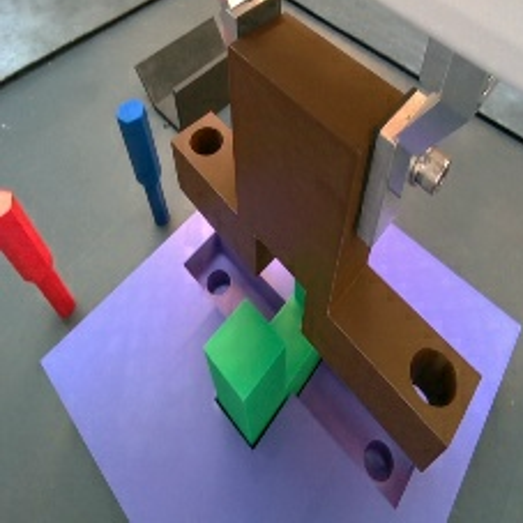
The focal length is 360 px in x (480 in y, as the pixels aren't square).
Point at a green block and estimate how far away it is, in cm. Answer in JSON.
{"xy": [247, 360], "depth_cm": 17.7}
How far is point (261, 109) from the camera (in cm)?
13.5
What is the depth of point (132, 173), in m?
0.390
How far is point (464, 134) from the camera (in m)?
0.425
